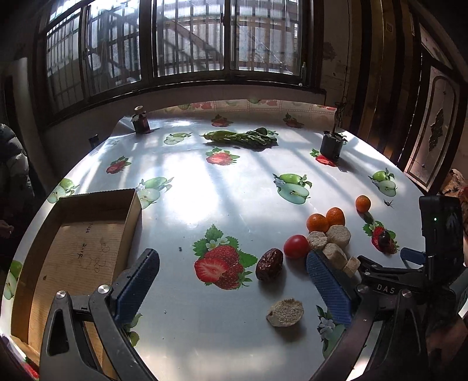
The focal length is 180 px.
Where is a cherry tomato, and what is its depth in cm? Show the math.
Pixel: (296, 246)
Opposite edges: (296, 234), (296, 258)
Apparent size = 258 - 234 = 24 px
True size ≈ 2.8 cm
Distance = focal length · true size / apparent size = 180 · 2.8 / 24 = 21.0 cm
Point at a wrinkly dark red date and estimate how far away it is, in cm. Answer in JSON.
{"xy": [268, 266], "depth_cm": 17.6}
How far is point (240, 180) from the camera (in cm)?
33.1
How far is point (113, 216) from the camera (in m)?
0.25
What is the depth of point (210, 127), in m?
0.57
